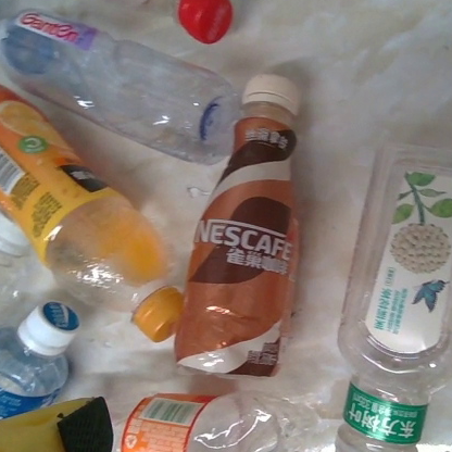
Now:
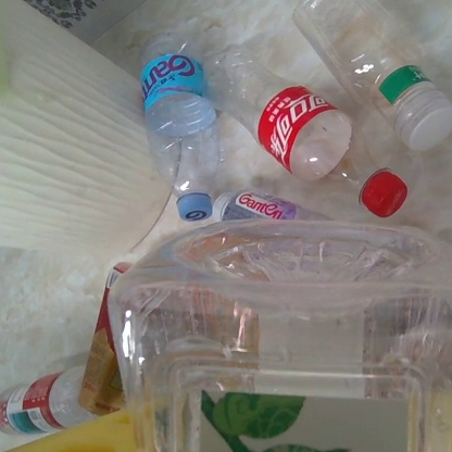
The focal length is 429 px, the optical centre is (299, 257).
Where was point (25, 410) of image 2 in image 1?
out of view
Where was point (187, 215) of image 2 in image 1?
out of view
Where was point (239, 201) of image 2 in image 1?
[21, 21]
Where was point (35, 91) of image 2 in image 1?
out of view
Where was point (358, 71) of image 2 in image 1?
out of view
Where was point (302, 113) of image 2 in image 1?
out of view
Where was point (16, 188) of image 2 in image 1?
out of view
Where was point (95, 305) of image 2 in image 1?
out of view
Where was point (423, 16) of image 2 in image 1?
out of view
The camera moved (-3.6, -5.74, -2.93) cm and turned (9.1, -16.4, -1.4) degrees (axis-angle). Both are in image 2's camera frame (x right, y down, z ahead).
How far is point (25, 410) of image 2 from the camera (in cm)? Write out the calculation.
Same point in image 1: out of view, so can't triangulate
Estimated depth ≈ 45.1 cm
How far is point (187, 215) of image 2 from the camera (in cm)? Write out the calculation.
Same point in image 1: out of view, so can't triangulate
Estimated depth ≈ 40.2 cm
